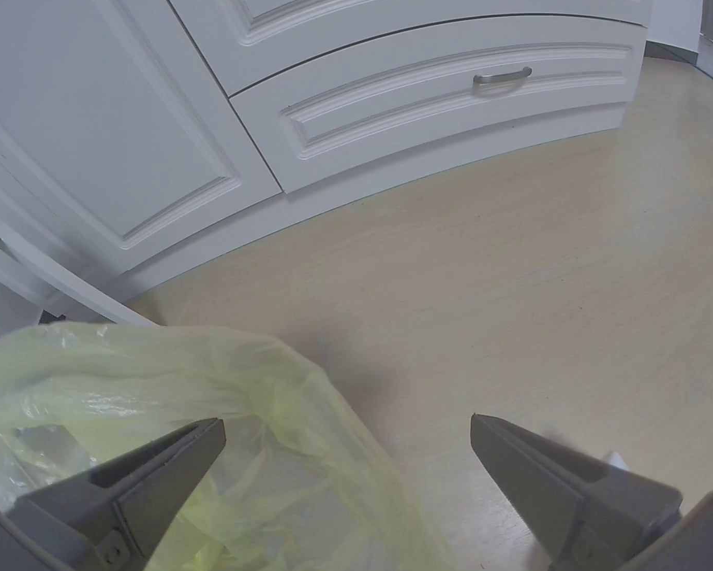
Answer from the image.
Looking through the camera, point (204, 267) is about 53.0 centimeters away.
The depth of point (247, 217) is 47.0 centimeters.
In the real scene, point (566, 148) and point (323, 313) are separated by 58.7 centimeters, point to point.
